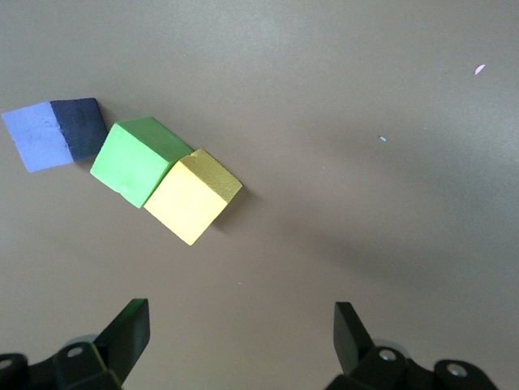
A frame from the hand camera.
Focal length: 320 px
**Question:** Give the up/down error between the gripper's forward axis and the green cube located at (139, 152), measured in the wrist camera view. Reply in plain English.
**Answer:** Approximately 3.7 inches up.

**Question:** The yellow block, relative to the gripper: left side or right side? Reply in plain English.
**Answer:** My answer: left.

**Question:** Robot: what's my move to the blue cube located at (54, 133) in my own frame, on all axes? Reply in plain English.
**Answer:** 7.3 inches to the left, 4.4 inches up and 5.5 inches forward in the gripper frame.

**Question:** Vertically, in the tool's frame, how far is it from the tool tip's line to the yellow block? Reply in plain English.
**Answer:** 2.3 inches up.

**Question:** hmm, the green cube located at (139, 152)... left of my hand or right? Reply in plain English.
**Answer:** It's left for the green cube located at (139, 152).

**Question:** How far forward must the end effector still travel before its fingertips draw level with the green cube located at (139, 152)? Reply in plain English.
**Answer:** 5.0 inches forward.

